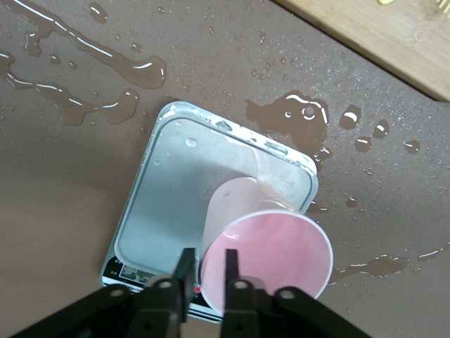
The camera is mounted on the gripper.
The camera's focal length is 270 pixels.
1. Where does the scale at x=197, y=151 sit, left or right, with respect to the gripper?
Compared with the jaws, the scale at x=197, y=151 is off to the left.
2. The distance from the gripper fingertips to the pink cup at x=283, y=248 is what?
The pink cup at x=283, y=248 sits 65mm from the gripper's fingertips.
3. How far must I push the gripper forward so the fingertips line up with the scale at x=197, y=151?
Ignoring sideways offset, the scale at x=197, y=151 is ahead of the fingertips along the gripper's pointing direction by 53mm.
